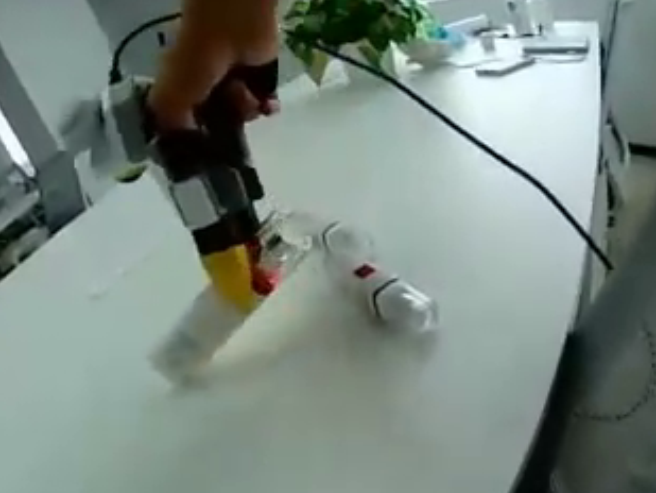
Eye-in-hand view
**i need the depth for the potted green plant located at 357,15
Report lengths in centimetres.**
Around 103.1 centimeters.

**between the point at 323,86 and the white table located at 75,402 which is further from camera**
I think the point at 323,86.

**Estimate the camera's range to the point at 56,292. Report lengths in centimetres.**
Around 67.5 centimeters.

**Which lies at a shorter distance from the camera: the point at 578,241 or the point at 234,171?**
The point at 234,171 sits closer.

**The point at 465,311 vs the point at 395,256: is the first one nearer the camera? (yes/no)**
Yes

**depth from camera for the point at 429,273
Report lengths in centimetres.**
The depth is 39.0 centimeters.

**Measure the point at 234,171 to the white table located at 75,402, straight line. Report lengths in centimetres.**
~29.7 centimeters

